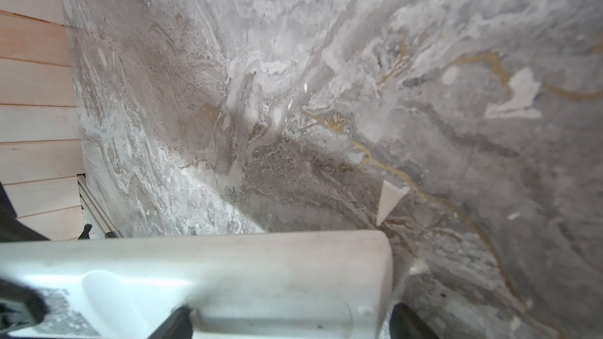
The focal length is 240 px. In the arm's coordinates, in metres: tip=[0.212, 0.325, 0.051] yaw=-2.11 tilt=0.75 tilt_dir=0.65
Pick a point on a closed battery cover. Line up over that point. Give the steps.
Closed battery cover: pixel (273, 317)
Going straight down, the gripper lands at: (286, 319)
Error right in the image ≈ 0.001 m
Error up in the image ≈ 0.008 m
Image right, in the arm's axes = (cos(yaw), sin(yaw)) = (cos(-2.11), sin(-2.11)) = (-0.513, -0.858)
Image up, in the arm's axes = (-sin(yaw), cos(yaw)) = (0.858, -0.513)
Move = error right × image right + error up × image up = 0.001 × (-0.513, -0.858) + 0.008 × (0.858, -0.513) = (0.006, -0.005) m
Goal = tip + move = (0.212, 0.325) + (0.006, -0.005) = (0.218, 0.320) m
Length of the move = √(0.006² + (-0.005)²) = 0.008 m
Lined up before moving (within 0.02 m)? 0.008 < 0.02, so yes
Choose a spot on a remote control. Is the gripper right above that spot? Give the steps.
Remote control: pixel (258, 269)
Going straight down, the gripper lands at: (286, 319)
Error right in the image ≈ -0.004 m
Error up in the image ≈ 0.023 m
Image right, in the arm's axes = (cos(yaw), sin(yaw)) = (cos(-2.11), sin(-2.11)) = (-0.513, -0.858)
Image up, in the arm's axes = (-sin(yaw), cos(yaw)) = (0.858, -0.513)
Move = error right × image right + error up × image up = -0.004 × (-0.513, -0.858) + 0.023 × (0.858, -0.513) = (0.022, -0.008) m
Goal = tip + move = (0.212, 0.325) + (0.022, -0.008) = (0.234, 0.317) m
Length of the move = √(0.022² + (-0.008)²) = 0.023 m
Lined up (within 0.02 m)? 0.023 ≥ 0.02, so no
